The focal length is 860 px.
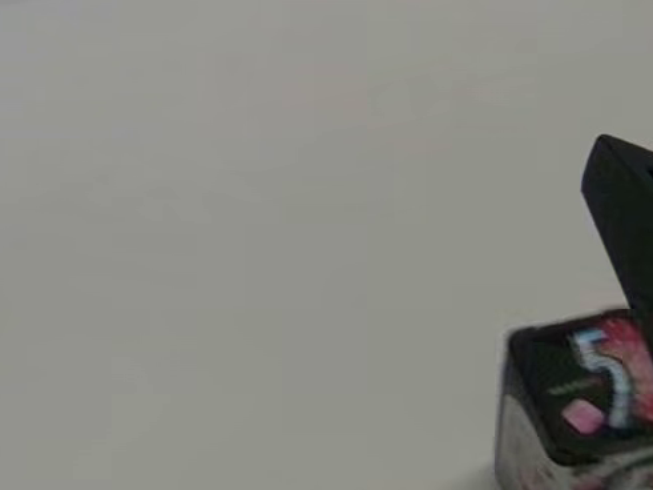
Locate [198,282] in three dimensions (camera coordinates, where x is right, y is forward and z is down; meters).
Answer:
(-0.060, 0.395, 0.017)

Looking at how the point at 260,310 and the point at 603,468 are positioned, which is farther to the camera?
the point at 260,310

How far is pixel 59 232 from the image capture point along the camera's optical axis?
0.427 m

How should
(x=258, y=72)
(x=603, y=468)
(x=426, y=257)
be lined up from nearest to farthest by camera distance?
(x=603, y=468)
(x=426, y=257)
(x=258, y=72)

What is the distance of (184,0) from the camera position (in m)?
0.570

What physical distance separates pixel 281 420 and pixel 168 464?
0.155 feet

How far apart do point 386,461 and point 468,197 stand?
5.57 inches

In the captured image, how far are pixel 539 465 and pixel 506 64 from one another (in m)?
0.277

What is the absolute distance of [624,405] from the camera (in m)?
0.247

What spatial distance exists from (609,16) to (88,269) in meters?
0.321

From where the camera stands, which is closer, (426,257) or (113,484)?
(113,484)

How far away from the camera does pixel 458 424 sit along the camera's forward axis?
0.334 m

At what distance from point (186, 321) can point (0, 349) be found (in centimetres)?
8.8

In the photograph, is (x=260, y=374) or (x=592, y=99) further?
(x=592, y=99)

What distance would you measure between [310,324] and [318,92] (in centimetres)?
16.2

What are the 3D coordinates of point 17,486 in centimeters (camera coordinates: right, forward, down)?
(-12.3, 33.1, 9.6)

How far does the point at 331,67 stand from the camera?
0.496 metres

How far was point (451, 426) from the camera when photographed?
33.5 centimetres

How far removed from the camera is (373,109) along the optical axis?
0.467m

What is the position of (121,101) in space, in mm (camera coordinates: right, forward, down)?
(-123, 498, -85)

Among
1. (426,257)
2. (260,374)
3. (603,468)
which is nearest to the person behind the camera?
(603,468)

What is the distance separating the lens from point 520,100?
45.9 cm

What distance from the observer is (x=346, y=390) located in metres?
0.348
